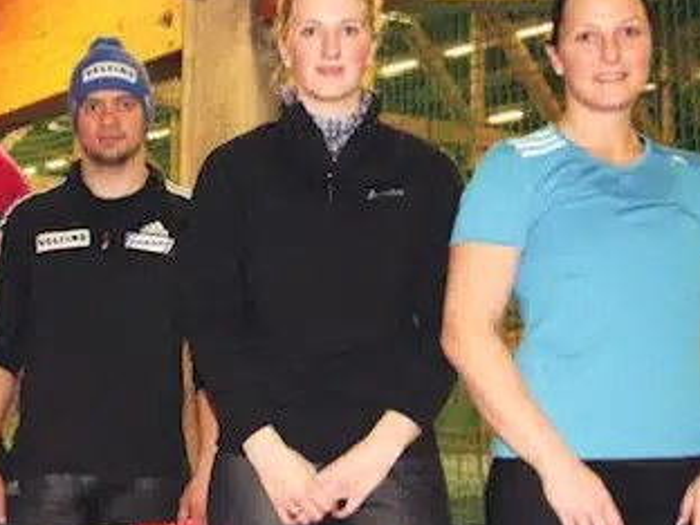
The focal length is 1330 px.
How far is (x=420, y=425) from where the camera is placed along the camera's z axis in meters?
1.97

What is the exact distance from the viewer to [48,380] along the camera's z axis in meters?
2.56

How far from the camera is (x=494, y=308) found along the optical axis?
191 centimetres

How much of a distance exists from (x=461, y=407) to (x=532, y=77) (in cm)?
261

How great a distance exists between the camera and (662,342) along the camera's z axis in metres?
1.96

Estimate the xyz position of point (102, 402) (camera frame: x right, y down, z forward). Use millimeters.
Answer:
(-479, 271, 2547)

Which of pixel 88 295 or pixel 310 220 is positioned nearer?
pixel 310 220

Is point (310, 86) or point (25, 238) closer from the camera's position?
point (310, 86)

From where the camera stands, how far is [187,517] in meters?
2.58

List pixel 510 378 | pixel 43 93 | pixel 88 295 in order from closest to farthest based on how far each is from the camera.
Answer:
1. pixel 510 378
2. pixel 88 295
3. pixel 43 93

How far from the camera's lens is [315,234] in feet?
6.56

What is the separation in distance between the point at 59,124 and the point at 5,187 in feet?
23.4

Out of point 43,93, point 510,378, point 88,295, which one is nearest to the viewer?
point 510,378

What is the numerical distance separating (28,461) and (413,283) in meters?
0.95

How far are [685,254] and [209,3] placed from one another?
458 cm

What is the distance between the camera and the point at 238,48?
241 inches

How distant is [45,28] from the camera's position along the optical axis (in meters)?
8.13

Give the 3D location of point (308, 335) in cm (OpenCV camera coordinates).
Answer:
(-6, 11, 197)

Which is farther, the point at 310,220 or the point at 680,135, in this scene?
the point at 680,135

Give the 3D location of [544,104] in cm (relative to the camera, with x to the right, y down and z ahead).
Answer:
(129, -105, 903)

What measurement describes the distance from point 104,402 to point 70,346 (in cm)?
13

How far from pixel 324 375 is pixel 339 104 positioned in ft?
1.41

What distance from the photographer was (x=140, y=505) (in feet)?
8.43
